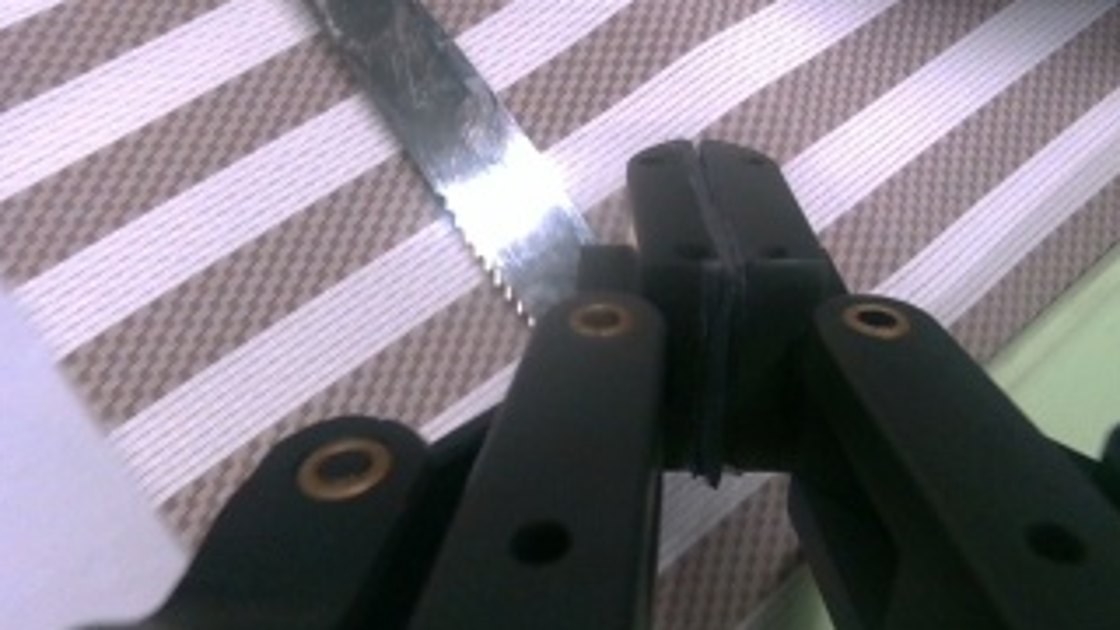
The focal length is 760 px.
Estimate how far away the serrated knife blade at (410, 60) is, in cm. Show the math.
True span ≈ 1.5 cm
Opposite edges: (364, 92), (448, 35)
Apparent span = √((448 − 364)² + (92 − 35)²) = 102 px
Depth = focal length × true span / apparent span = 760 × 1.5 / 102 = 11.2 cm
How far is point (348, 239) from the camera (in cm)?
10.3
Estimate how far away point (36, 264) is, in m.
0.10
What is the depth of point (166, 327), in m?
0.10
